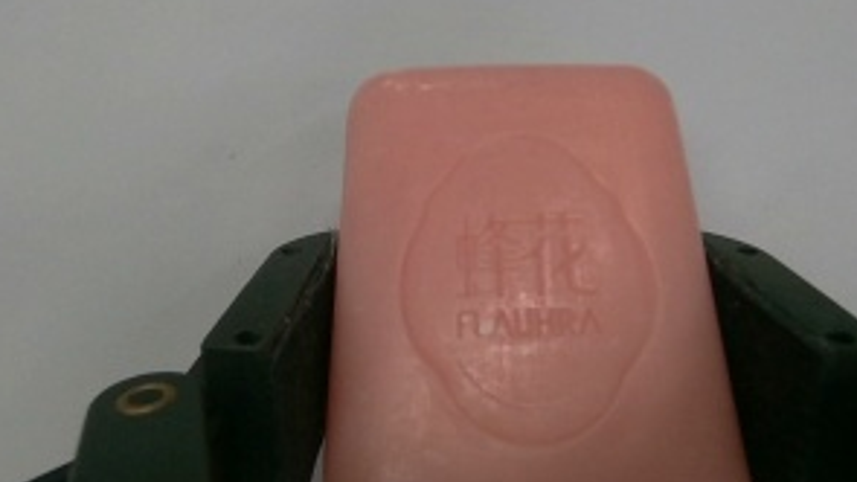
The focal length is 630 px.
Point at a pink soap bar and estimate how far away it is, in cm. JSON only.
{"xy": [535, 451], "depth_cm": 6.6}
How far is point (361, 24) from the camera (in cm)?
14.0
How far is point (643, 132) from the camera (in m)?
0.082
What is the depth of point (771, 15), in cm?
13.8
